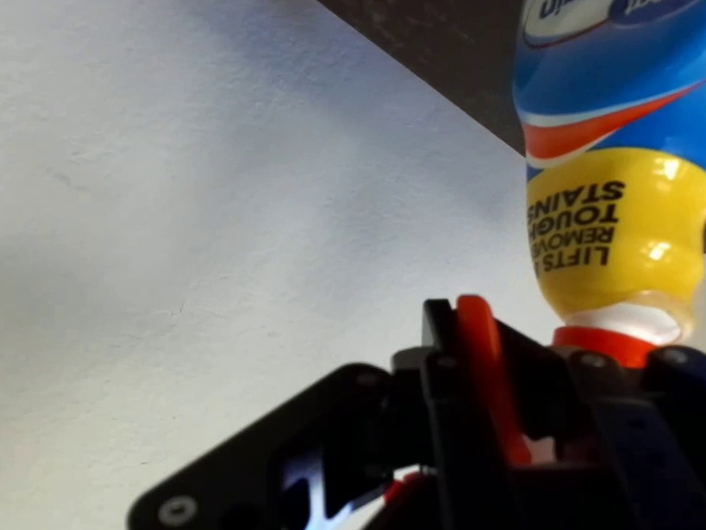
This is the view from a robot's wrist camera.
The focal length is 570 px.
How far is the wall @ (167, 215) located from the surface at (229, 146)?
101 mm
Compared with the wall @ (167, 215), is the surface at (659, 104) closer to the camera? Yes or no?
yes
ok so the surface at (193, 257) and the surface at (0, 336), which one is further away from the camera in this shot
the surface at (193, 257)
hey which is further back, the surface at (499, 283) or the surface at (651, 193)
the surface at (499, 283)
From where the camera sits, does the surface at (229, 146) lie nearer than the surface at (589, 398)? Yes or no?
no
Straight-line distance, the surface at (659, 104) to the surface at (651, 193)?
24 mm
